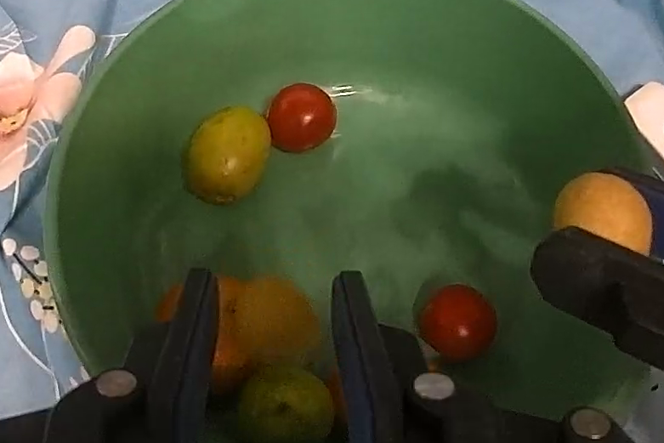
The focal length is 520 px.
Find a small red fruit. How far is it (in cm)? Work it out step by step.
Pixel: (300, 116)
Endpoints: (294, 83), (309, 150)
Size in the image = √((309 − 294)² + (150 − 83)²) = 69 px
Real size ≈ 3.1 cm
Depth = focal length × real size ÷ size in the image = 520 × 3.1 ÷ 69 = 23.4 cm
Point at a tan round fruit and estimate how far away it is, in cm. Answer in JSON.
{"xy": [602, 203], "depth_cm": 9.6}
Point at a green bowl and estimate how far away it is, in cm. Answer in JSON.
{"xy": [470, 108], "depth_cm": 23.3}
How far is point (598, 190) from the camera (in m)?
0.10
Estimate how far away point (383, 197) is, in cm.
23.1
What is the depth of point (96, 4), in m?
0.27
